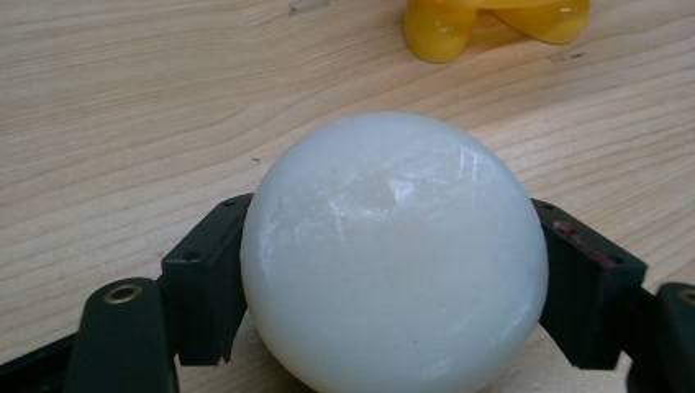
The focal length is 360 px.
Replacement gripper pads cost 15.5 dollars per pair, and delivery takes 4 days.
Compute the depth of the point at (254, 27) in camera coordinates. (in centimetres) 16.8
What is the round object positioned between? It is between the two black gripper fingers.
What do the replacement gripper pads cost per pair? 15.5 dollars per pair
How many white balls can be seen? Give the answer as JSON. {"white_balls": 1}
How distant is the point at (387, 87) from the point at (487, 71)? (in centimetres) 4.7
is the white ball seen at (394, 252) nearer to camera compared to the point at (243, 154)
Return a boolean. True
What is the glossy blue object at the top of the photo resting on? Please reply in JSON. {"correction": "The glossy object at the top is yellow, not blue", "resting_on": "a wooden surface"}
